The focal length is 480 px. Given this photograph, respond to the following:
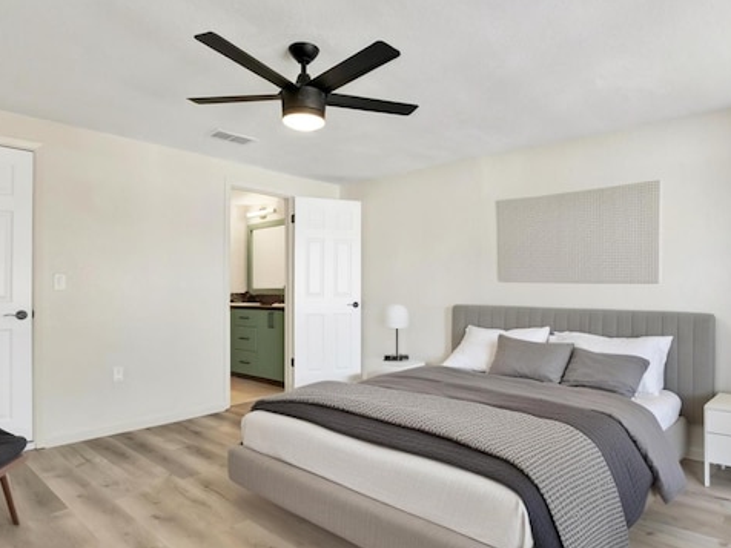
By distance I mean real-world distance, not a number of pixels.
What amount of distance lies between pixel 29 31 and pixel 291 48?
1223 millimetres

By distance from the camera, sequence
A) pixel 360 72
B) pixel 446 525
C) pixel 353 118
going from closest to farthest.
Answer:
pixel 446 525 → pixel 360 72 → pixel 353 118

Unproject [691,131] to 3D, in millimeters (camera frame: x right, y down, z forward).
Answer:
(2282, -996, 3291)

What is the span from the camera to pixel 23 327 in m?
3.48

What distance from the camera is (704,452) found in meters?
2.86

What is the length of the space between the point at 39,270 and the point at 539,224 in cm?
387

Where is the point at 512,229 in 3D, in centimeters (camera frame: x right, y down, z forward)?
(129, -39, 417)

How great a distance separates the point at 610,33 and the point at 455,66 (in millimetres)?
765

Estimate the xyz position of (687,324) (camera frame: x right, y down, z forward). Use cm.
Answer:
(222, 35, 321)

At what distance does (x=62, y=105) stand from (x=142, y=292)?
1507 mm

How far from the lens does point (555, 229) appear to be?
3.91 metres

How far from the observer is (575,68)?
2.62m

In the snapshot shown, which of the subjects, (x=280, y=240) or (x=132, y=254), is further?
(x=280, y=240)

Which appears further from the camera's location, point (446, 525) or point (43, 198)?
point (43, 198)

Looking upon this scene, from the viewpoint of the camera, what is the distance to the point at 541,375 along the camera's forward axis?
3164mm

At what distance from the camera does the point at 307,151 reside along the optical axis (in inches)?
168

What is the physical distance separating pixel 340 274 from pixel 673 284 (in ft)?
9.93

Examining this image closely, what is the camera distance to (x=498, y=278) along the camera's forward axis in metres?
4.28

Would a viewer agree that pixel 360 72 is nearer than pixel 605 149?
Yes

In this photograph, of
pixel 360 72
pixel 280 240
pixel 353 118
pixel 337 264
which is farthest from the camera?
pixel 280 240

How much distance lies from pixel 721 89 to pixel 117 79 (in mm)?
3581

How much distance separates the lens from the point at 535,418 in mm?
2200

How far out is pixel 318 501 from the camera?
2157mm
